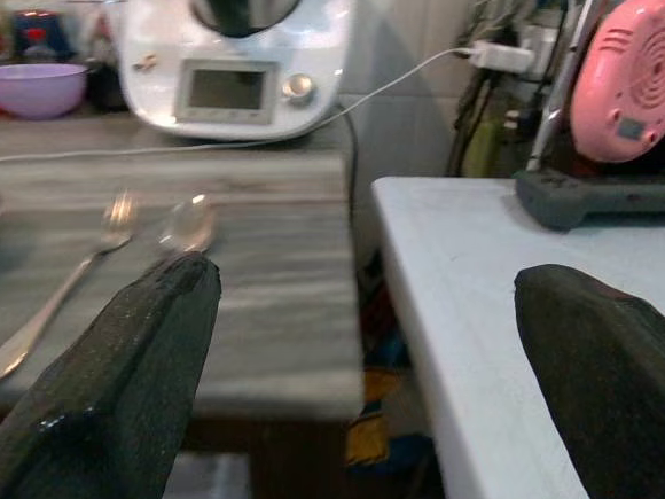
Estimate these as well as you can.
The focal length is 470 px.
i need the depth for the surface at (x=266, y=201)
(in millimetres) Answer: 449 mm
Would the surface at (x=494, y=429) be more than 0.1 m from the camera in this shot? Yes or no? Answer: yes
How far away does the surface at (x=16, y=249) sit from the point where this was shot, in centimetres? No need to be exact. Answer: 35 cm
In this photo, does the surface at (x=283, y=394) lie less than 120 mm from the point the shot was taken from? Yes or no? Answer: no
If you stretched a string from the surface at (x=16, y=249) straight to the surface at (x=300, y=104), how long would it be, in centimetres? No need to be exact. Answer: 35 cm
